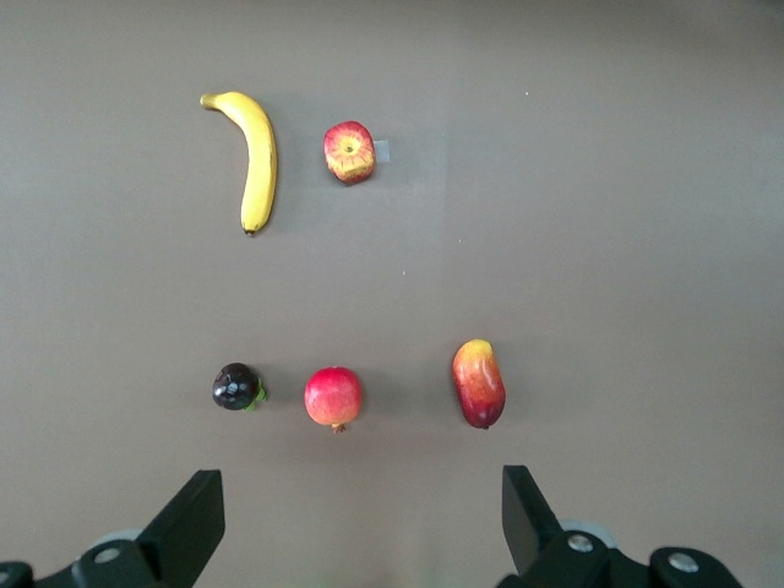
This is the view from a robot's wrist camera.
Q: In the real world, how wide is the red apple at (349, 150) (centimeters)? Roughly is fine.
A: about 6cm
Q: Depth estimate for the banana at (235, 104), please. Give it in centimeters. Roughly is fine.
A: about 61cm
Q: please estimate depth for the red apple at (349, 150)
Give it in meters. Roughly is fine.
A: about 0.59m
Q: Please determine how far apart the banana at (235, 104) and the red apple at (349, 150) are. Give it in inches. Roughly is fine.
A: about 7in
